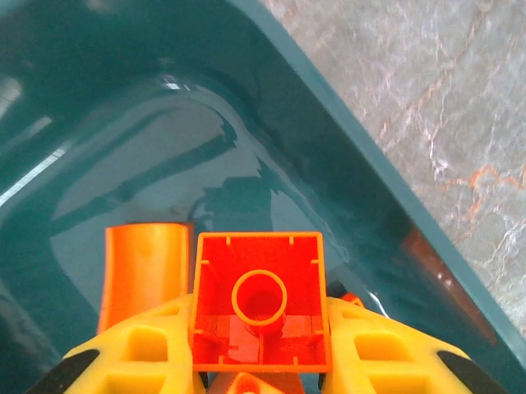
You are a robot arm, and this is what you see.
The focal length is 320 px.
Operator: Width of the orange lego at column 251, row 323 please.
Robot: roughly 3.0 centimetres
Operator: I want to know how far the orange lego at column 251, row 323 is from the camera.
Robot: Estimated at 6.8 centimetres.
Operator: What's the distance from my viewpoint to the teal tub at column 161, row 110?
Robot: Looks like 14.5 centimetres.
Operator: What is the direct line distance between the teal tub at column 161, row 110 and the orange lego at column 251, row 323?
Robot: It comes to 11.0 centimetres.
